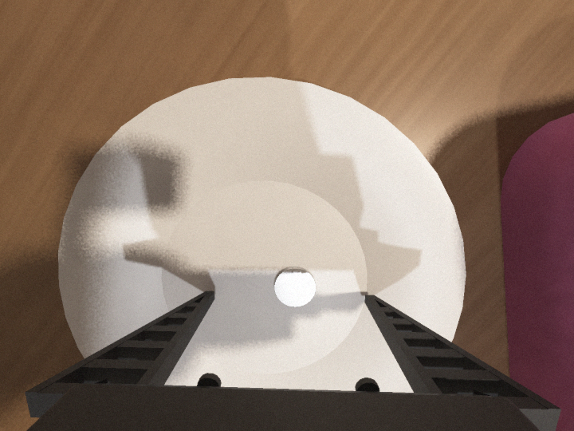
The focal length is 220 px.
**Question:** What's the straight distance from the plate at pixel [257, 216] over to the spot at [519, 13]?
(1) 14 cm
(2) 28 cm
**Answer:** 1

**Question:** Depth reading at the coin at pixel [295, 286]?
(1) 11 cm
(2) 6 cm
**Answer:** 1

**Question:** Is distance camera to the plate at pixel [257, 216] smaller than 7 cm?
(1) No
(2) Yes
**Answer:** 1

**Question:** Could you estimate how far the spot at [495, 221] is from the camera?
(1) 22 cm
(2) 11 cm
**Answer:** 2

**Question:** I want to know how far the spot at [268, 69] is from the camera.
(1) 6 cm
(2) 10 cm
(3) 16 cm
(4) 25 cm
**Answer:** 2

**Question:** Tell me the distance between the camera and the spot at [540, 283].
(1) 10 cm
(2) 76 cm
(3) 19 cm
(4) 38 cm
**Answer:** 1

